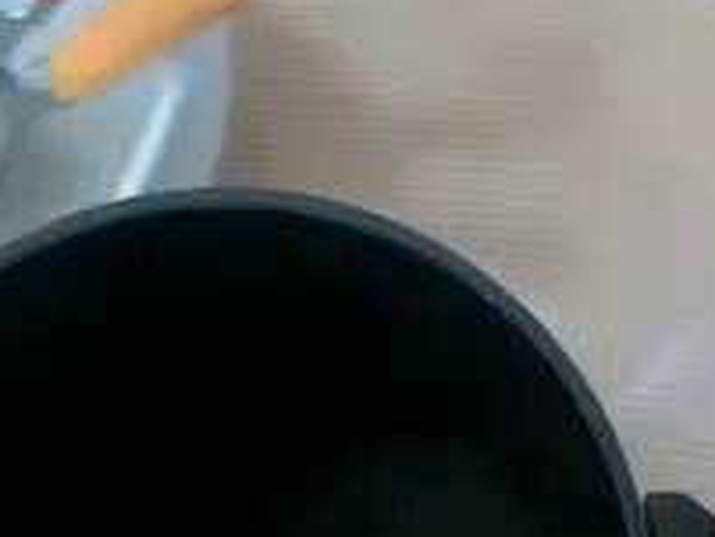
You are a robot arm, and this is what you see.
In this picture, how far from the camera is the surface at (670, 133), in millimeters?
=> ~247 millimeters.
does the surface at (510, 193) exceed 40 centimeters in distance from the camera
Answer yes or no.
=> No.
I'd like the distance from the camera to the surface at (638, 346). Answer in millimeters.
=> ~238 millimeters.
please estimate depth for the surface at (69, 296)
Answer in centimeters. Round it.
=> ~11 centimeters.
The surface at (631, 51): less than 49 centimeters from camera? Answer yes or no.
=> Yes.
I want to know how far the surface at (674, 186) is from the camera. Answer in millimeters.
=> ~244 millimeters.
